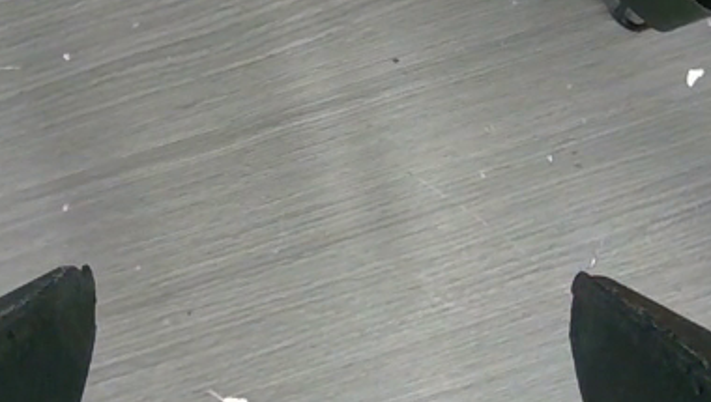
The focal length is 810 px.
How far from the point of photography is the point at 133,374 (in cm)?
40.0

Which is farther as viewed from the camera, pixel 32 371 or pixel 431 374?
pixel 431 374

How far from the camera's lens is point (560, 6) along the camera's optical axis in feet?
1.306

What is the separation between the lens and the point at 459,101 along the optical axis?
39.9 cm

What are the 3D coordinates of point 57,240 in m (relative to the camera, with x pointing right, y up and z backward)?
(-0.146, -0.019, -0.394)

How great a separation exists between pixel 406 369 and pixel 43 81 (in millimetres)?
227

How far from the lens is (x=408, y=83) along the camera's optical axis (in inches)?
15.63

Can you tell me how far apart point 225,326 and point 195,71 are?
0.126 m

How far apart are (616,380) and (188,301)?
302 millimetres

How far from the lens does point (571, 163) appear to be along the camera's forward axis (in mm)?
404

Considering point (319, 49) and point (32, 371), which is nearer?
point (32, 371)

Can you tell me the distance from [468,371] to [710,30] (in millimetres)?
208

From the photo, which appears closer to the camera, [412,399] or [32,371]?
[32,371]

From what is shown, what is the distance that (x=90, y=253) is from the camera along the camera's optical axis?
0.395 m

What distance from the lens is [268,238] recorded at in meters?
0.399

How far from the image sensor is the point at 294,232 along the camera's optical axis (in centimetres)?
39.9

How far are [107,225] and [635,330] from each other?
0.322m

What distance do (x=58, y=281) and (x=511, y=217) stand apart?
0.300 m

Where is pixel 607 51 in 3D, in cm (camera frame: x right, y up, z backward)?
(12.5, 7.4, -40.1)

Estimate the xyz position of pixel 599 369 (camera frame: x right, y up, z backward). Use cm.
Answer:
(4.0, -2.7, -13.2)

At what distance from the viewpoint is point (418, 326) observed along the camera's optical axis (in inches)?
15.97
